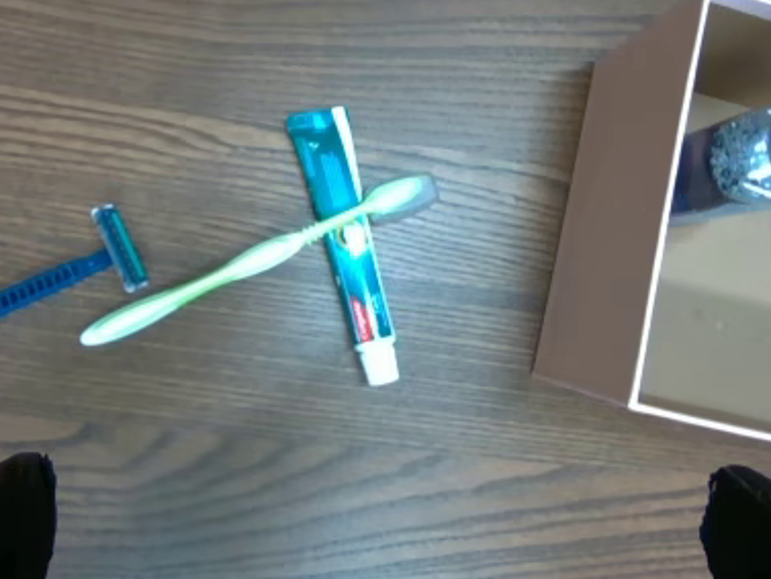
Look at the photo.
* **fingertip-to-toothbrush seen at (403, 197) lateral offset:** right by 0.4 inches
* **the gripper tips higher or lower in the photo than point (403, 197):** lower
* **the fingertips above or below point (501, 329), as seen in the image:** below
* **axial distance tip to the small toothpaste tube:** 10.7 inches
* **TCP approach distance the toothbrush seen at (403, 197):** 9.7 inches
